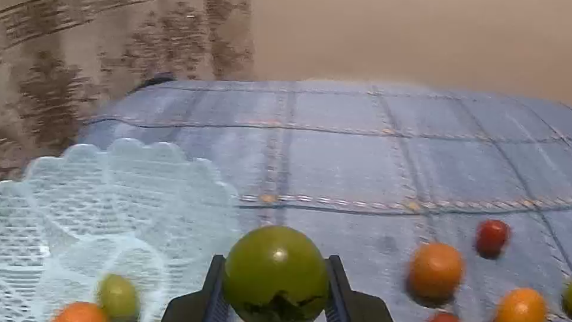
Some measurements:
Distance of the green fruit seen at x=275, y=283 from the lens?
97mm

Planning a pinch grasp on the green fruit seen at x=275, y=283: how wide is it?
32mm

